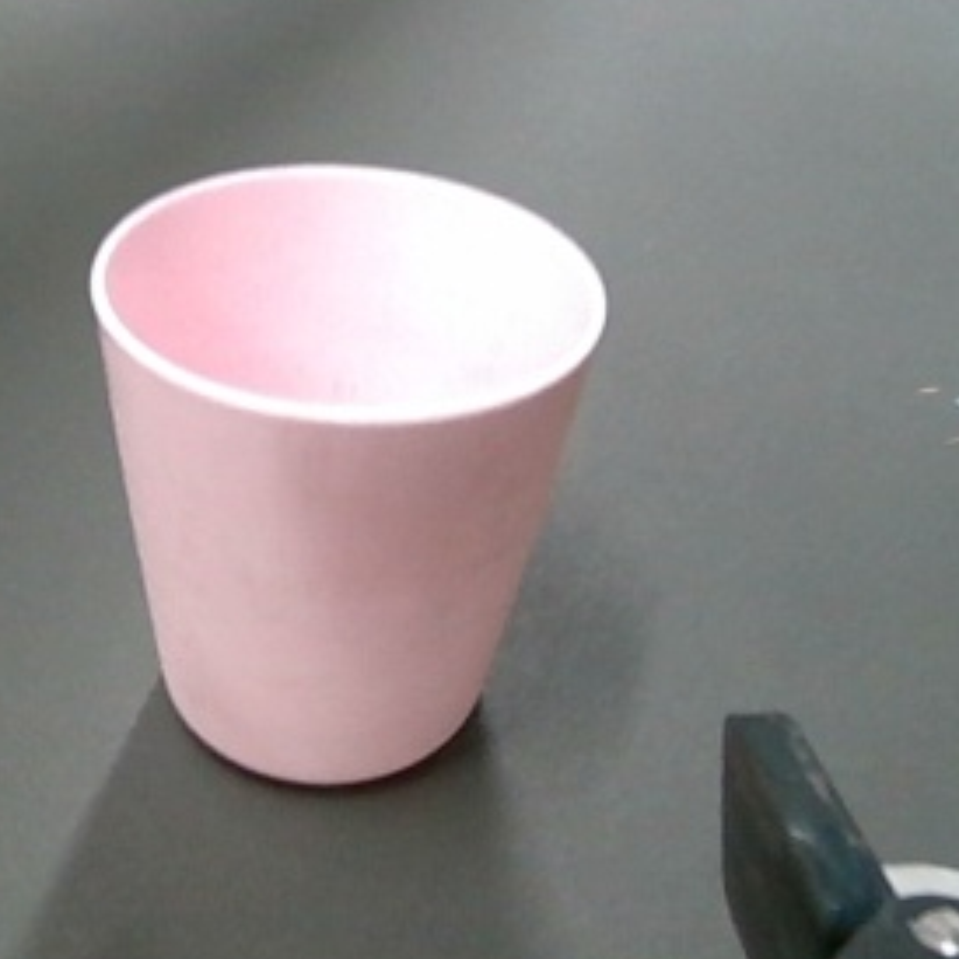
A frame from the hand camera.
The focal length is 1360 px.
Operator: Estimate the physical length of the pink cup located at (344, 351) from the picture.
Robot: 0.100 m
Operator: width of the pink cup located at (344, 351)?
Robot: 0.065 m
